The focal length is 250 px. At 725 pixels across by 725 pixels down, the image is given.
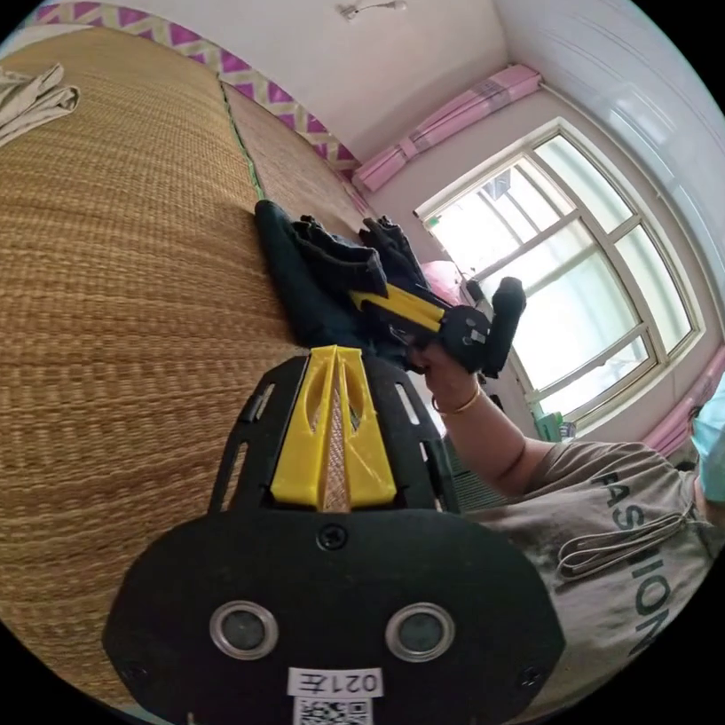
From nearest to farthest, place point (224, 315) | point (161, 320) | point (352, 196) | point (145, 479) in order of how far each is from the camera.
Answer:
point (145, 479) < point (161, 320) < point (224, 315) < point (352, 196)

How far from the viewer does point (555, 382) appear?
5.044 ft

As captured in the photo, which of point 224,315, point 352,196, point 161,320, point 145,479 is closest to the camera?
point 145,479

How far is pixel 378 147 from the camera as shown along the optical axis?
176.5 centimetres

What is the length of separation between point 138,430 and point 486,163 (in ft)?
8.085

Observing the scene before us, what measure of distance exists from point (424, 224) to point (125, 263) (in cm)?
208.3

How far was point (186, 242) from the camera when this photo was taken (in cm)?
19.5

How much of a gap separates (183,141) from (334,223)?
531mm

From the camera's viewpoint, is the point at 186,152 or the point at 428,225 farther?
the point at 428,225

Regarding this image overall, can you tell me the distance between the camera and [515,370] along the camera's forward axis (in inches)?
65.60

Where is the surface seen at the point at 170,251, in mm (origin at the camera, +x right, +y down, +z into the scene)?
(-179, -102, 175)

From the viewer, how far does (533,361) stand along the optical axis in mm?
1636

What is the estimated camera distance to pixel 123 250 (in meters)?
0.131

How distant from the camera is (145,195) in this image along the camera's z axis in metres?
0.160

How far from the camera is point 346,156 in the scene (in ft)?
5.745

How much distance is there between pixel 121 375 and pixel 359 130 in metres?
2.437

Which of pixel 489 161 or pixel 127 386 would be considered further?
pixel 489 161

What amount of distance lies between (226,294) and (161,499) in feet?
0.628

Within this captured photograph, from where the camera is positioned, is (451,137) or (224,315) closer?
(224,315)

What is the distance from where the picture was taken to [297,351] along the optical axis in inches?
10.98

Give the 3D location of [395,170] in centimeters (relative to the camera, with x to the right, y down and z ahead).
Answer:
(32.3, -165.5, 177.4)

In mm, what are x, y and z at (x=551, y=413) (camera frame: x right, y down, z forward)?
(1294, 372, 1425)

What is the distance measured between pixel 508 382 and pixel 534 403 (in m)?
0.273
